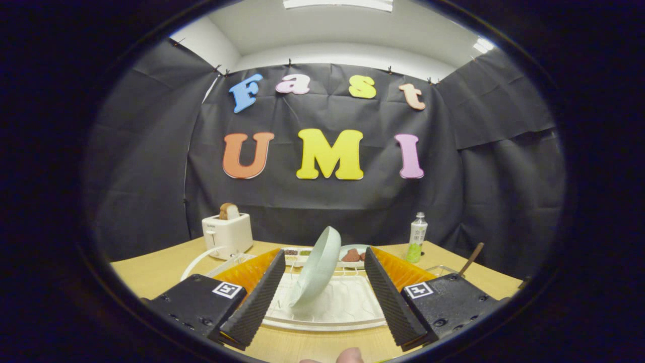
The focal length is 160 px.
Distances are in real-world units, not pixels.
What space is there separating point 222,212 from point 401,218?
2.856 ft

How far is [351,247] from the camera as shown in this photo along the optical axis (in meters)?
0.649

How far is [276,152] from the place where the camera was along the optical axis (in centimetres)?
82.8

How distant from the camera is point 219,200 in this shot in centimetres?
74.7

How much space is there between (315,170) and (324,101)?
20.13 inches

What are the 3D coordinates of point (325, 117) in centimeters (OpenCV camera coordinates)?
(-0.8, -44.9, 86.9)

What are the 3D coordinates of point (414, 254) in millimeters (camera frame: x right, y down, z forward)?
(319, 288, 474)

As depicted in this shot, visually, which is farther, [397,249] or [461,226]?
[461,226]

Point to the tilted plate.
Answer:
[317, 273]

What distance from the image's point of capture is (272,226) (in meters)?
0.785

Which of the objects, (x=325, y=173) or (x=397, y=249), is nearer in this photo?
(x=397, y=249)

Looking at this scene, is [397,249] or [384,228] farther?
[384,228]

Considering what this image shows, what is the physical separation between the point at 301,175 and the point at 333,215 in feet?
0.946

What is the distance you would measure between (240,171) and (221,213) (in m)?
0.368

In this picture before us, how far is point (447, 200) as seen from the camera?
2.717ft

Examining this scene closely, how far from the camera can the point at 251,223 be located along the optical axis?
0.773 metres

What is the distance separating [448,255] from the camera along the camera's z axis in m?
0.465

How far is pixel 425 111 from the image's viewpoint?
89.8 centimetres
